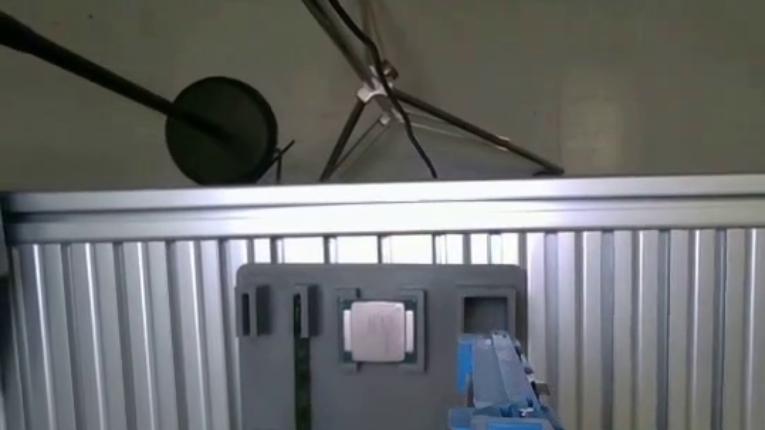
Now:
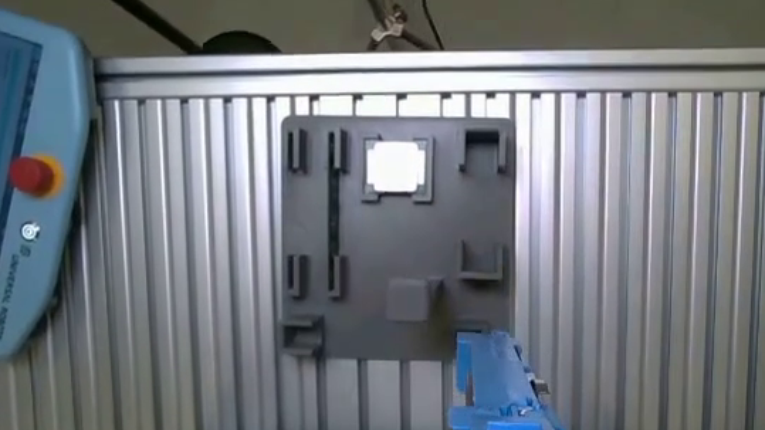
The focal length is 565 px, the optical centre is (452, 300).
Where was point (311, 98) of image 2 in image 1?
[273, 240]
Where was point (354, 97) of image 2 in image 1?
[325, 238]
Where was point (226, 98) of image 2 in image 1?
[168, 241]
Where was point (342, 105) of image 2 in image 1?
[311, 250]
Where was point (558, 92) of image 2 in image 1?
[578, 230]
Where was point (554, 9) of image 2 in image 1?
[558, 44]
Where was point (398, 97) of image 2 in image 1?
[380, 237]
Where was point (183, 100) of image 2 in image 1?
[116, 242]
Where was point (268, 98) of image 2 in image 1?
[220, 240]
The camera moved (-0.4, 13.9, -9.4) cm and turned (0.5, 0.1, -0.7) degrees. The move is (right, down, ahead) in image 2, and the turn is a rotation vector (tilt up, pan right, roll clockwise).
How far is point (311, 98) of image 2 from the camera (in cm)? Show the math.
Same point in image 1: (273, 240)
Lens distortion: small
Without the rotation = (273, 240) rotated by (-0.5, -0.1, 0.7) degrees = (273, 243)
Disparity in y = 243 - 98 = 145 px
Pixels from centre = 243 - 300 = -57 px
Depth = (focal length * move down - pixels from centre * move ahead) / disparity = (565 * 13.9 - (-57) * (-9.4)) / 145 = (7853.5 - 535.8) / 145 = 7317.7 / 145 = 50.5 cm
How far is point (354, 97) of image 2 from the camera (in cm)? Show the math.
Same point in image 1: (325, 238)
Lens distortion: small
Without the rotation = (325, 238) rotated by (-0.5, -0.1, 0.7) degrees = (325, 241)
Disparity in y = 241 - 97 = 144 px
Pixels from centre = 241 - 300 = -59 px
Depth = (focal length * move down - pixels from centre * move ahead) / disparity = (565 * 13.9 - (-59) * (-9.4)) / 144 = (7853.5 - 554.6) / 144 = 7298.9 / 144 = 50.7 cm
